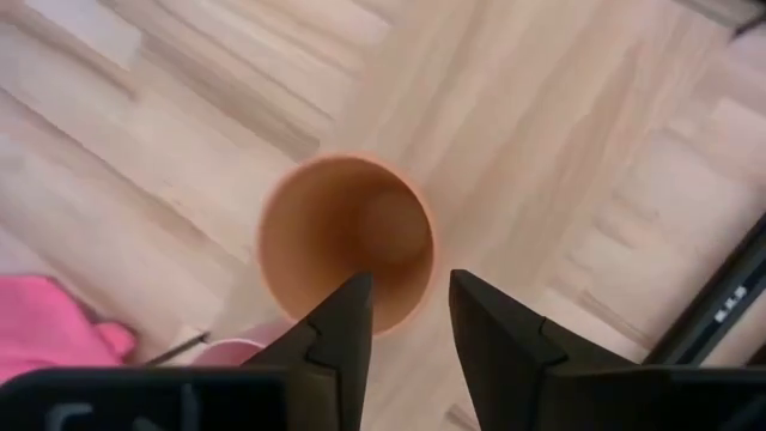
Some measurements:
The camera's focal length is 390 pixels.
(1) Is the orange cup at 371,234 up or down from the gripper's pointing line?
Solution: The gripper should go down.
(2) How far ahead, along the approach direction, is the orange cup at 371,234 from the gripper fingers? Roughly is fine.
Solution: 17cm forward.
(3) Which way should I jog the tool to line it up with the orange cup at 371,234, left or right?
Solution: Left for the orange cup at 371,234.
